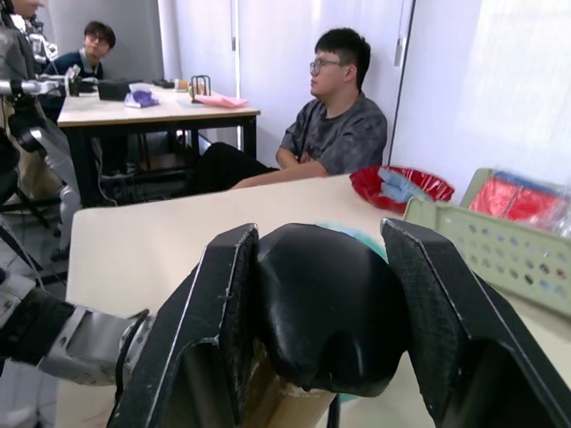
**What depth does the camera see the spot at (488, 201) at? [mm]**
637 mm

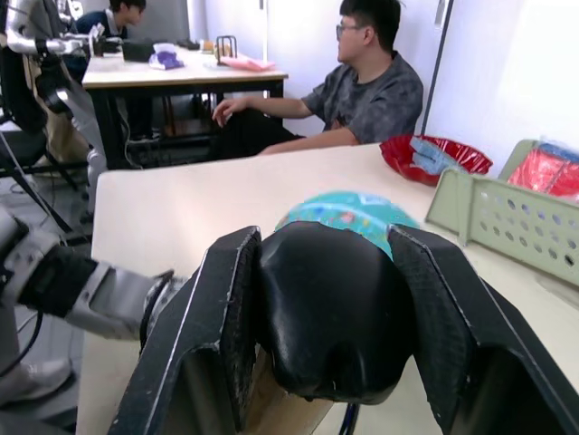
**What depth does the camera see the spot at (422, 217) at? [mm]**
612 mm

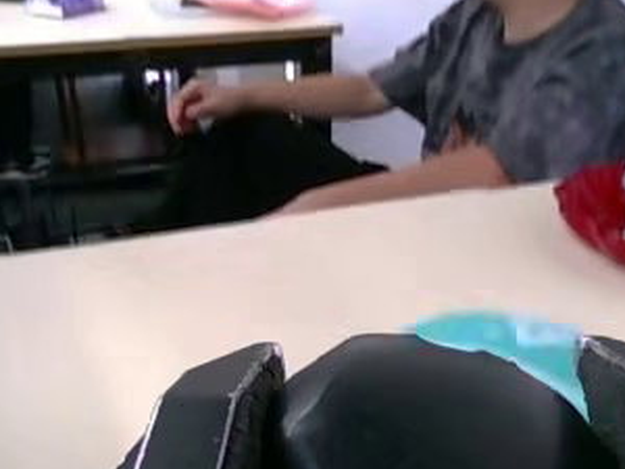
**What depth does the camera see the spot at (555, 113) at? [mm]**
1087 mm

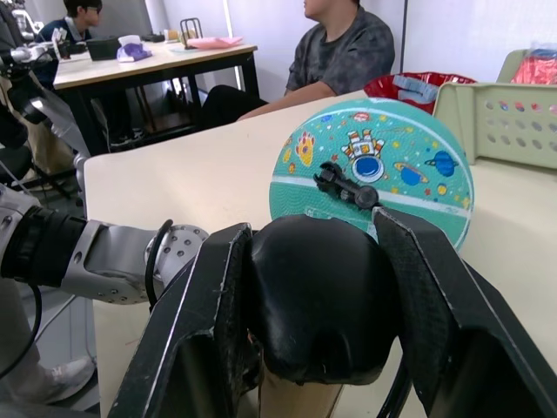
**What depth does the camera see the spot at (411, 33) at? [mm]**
873 mm

